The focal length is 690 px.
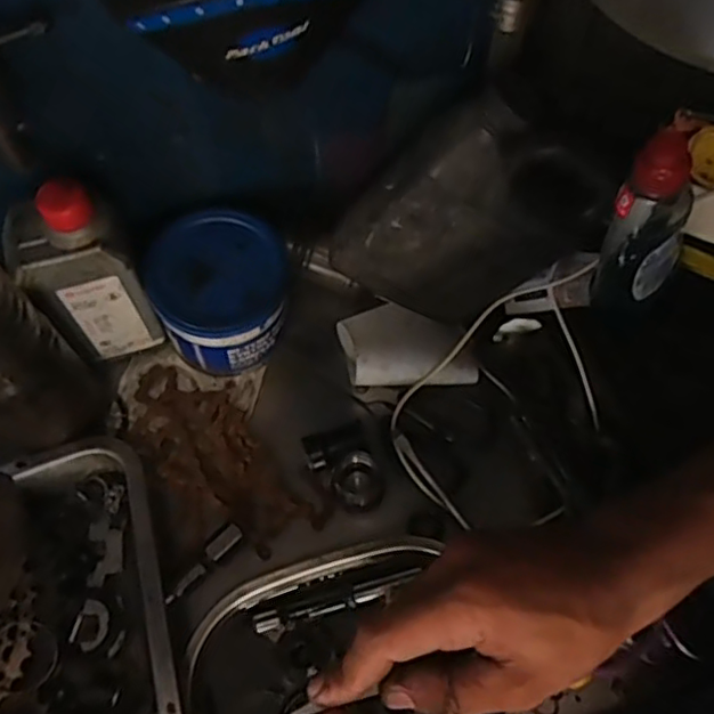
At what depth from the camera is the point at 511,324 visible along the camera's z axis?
566mm

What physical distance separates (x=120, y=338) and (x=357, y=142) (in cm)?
24.1

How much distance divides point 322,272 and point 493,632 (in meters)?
0.349

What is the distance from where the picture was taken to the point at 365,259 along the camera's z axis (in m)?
0.521

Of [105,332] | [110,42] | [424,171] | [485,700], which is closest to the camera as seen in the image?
[485,700]

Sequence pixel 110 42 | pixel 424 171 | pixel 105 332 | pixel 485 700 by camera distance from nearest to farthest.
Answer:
pixel 485 700
pixel 110 42
pixel 424 171
pixel 105 332

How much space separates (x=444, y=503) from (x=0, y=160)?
37.3cm

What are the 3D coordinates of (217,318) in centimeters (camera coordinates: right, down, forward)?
(-10.0, -2.7, 49.4)

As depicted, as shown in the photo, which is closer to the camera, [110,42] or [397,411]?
[110,42]

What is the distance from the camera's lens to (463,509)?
20.53 inches

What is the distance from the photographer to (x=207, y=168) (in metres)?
0.505

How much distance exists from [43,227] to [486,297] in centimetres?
32.0

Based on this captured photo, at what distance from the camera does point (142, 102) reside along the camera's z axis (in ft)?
1.443

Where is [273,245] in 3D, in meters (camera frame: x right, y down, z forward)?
(-0.063, -0.084, 0.523)

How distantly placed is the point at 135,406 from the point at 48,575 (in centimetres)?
14.2

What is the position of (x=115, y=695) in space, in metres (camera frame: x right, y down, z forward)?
(-0.155, 0.218, 0.446)

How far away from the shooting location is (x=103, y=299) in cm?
49.1

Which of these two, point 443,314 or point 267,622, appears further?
point 443,314

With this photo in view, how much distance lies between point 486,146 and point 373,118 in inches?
5.17

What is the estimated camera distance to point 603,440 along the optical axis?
0.510 meters

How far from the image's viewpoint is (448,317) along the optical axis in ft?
1.887

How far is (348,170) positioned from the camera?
0.570 m

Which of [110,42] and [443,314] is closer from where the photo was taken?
[110,42]
